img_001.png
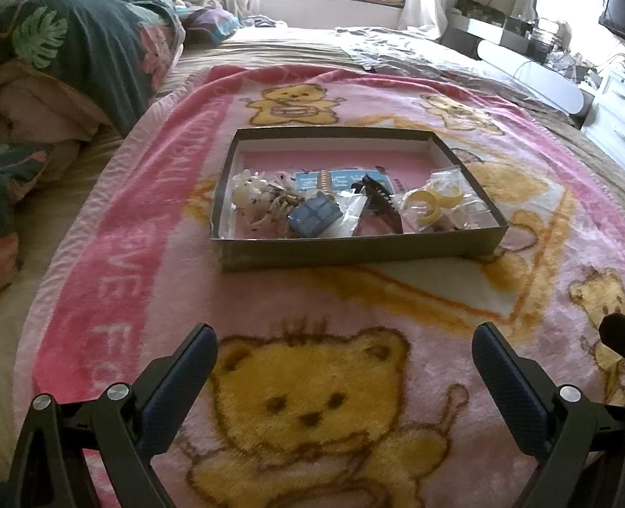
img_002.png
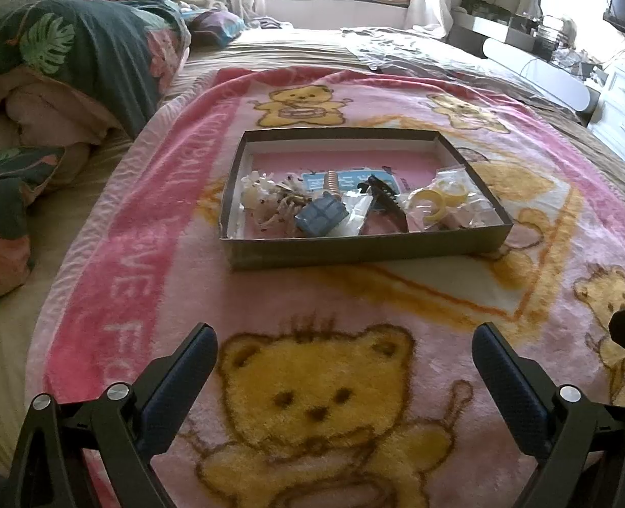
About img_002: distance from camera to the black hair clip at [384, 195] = 33.7 cm
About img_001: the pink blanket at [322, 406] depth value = 20.0 cm
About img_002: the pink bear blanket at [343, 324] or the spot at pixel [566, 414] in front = the spot at pixel [566, 414]
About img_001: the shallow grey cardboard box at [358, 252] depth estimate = 28.1 cm
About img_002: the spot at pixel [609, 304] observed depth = 24.7 cm
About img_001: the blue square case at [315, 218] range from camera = 28.6 cm
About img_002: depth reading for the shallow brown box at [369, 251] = 28.6 cm
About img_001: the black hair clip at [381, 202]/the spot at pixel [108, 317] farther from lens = the black hair clip at [381, 202]
